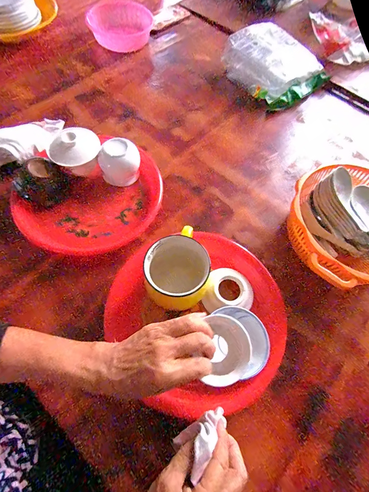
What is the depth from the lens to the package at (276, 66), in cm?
63.7
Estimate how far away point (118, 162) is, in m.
0.437
